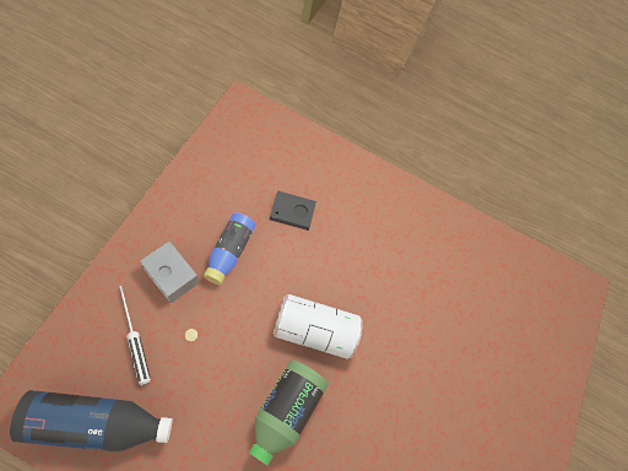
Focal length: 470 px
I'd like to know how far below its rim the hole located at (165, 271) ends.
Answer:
around 0.7 cm
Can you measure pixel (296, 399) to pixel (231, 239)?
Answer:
around 25.5 cm
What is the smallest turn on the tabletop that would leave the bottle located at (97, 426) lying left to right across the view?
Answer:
around 5°
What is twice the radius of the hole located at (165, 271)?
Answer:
around 1.9 cm
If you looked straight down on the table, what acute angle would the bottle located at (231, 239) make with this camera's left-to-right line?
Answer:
around 68°
